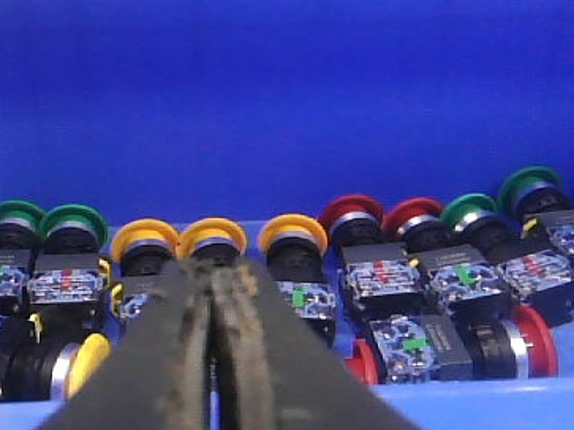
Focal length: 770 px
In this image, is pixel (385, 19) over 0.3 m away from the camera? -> yes
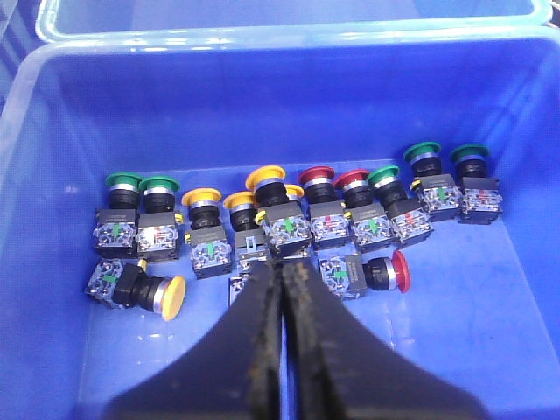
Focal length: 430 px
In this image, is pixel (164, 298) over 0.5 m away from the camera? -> no
